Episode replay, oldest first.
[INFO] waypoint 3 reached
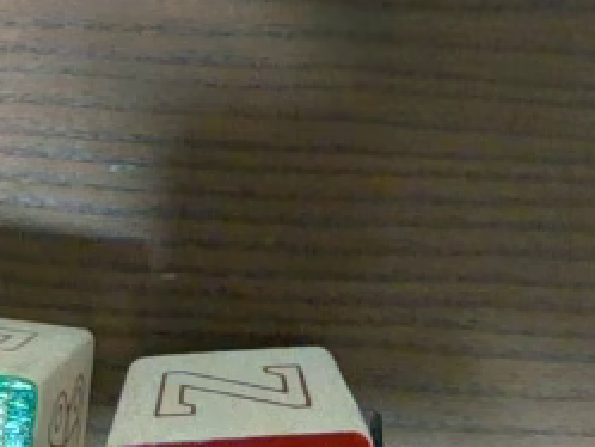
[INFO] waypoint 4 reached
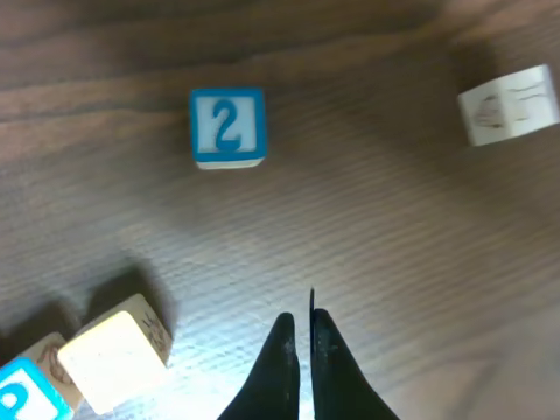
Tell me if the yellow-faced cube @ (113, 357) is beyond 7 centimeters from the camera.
yes
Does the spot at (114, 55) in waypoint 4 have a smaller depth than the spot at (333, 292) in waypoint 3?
no
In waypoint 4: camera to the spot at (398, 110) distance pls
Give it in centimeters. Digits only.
20.1
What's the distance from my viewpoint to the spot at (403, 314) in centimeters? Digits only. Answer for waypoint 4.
20.1
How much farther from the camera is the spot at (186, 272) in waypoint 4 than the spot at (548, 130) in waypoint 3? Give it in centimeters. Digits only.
6.4
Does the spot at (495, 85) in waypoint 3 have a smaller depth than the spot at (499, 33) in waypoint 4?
yes
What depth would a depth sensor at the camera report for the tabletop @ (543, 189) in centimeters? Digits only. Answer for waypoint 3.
11.8
